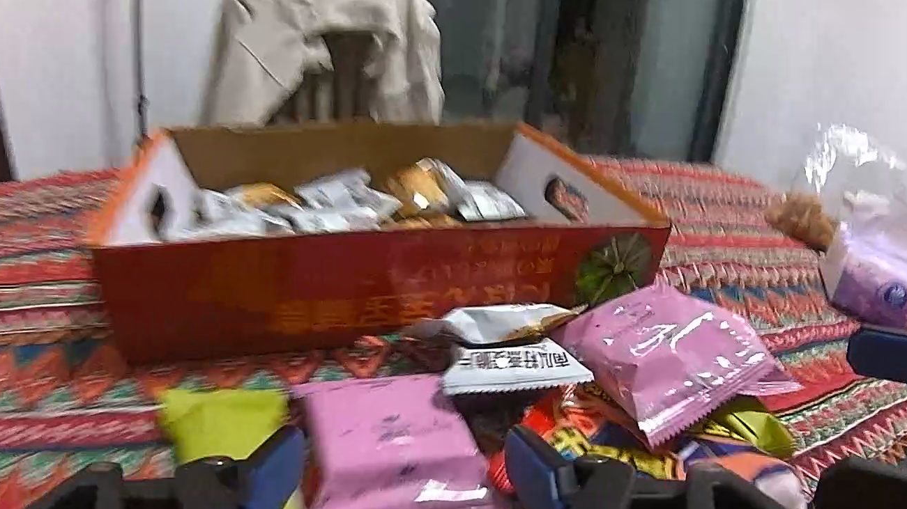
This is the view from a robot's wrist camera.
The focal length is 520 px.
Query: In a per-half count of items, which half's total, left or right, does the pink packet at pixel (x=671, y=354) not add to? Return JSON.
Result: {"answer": "left"}
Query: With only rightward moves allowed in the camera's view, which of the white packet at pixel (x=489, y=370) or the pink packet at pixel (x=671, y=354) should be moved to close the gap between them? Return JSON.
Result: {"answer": "the white packet"}
